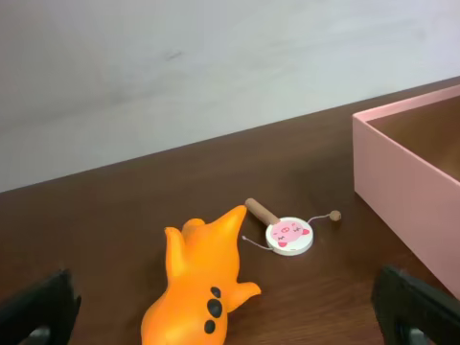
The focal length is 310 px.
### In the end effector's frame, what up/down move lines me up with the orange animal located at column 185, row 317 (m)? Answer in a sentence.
The TCP, moving up or down in the gripper frame to center on the orange animal located at column 185, row 317, needs to go 0.109 m down.

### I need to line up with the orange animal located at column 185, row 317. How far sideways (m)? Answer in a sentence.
The sideways correction needed to align the end effector with the orange animal located at column 185, row 317 is 0.029 m to the left.

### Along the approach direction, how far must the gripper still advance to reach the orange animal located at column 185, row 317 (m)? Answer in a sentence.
Along the tool axis, the orange animal located at column 185, row 317 sits beyond the tool tip by 0.076 m.

